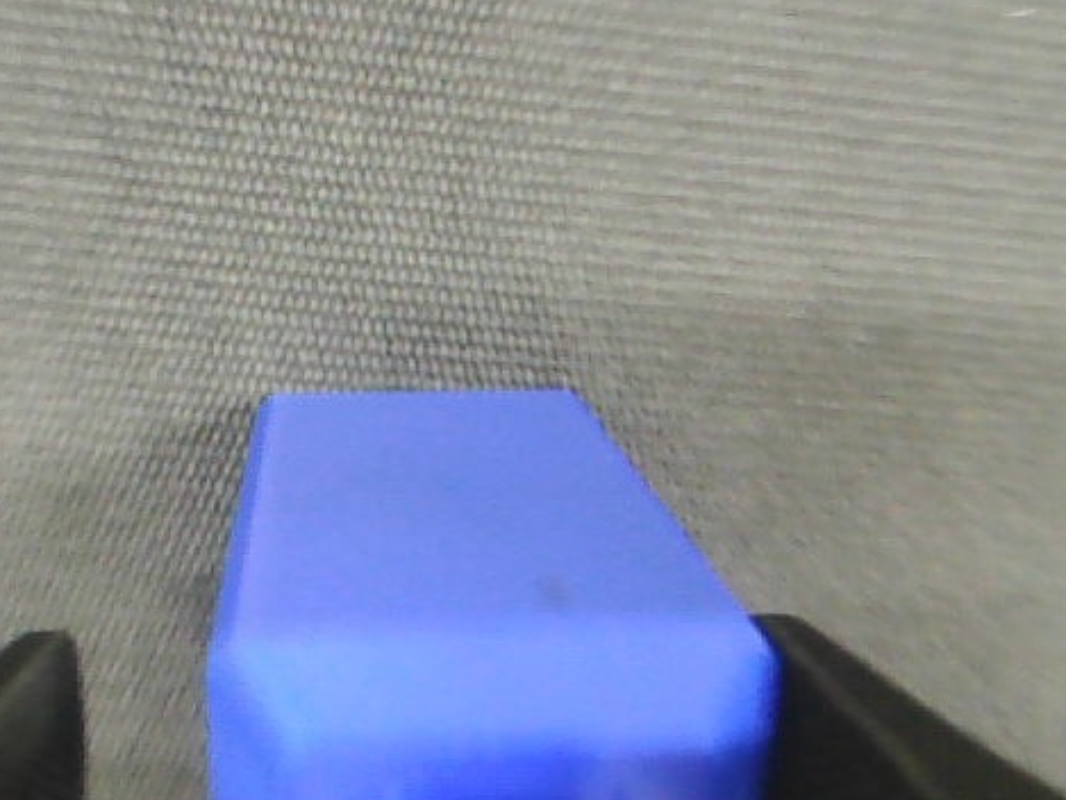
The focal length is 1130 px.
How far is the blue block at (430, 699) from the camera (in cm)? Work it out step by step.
True size ≈ 4.6 cm
Opposite edges: (210, 699), (771, 699)
Size in pixels = 771 - 210 = 561 px
Distance from the camera = focal length × true size / size in pixels = 1130 × 4.6 / 561 = 9.3 cm
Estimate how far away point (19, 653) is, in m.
0.109
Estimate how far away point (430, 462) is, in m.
0.126
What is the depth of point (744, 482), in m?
0.160
